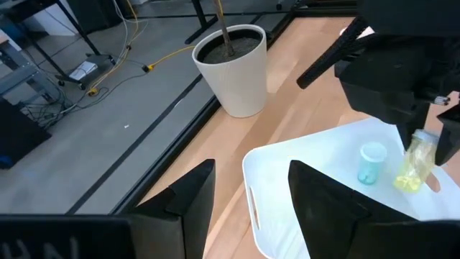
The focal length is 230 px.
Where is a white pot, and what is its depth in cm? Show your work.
Position in the image: (235, 78)
Edge pixels: (200, 70), (265, 70)
Size in the image = 265 - 200 = 65 px
Actual size ~ 11.6 cm
Depth = focal length * actual size / size in the image = 230 * 11.6 / 65 = 41.0 cm
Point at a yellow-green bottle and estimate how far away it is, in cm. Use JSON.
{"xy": [417, 166], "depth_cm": 23.7}
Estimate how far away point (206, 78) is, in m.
0.412
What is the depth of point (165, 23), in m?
3.606
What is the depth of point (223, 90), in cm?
42.0
